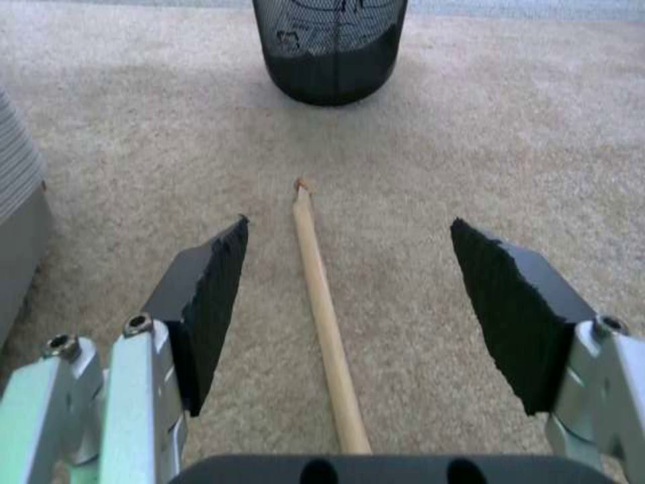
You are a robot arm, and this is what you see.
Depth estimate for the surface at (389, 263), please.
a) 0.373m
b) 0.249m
b
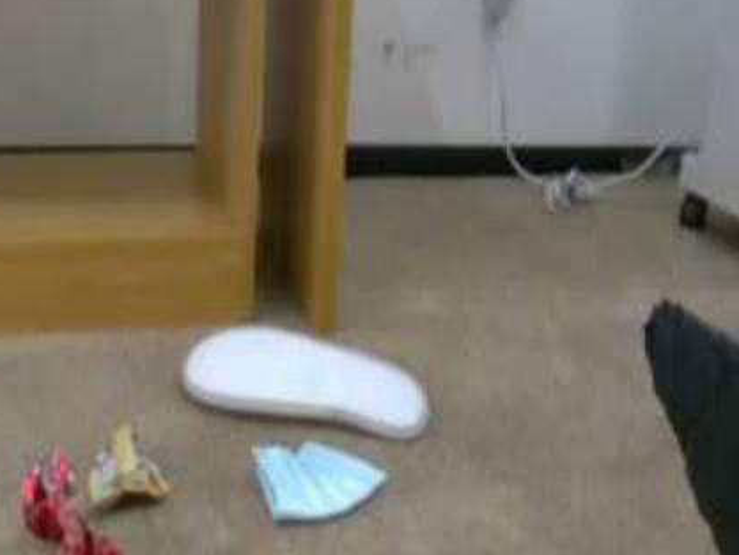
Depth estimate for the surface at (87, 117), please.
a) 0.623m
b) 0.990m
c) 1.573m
c
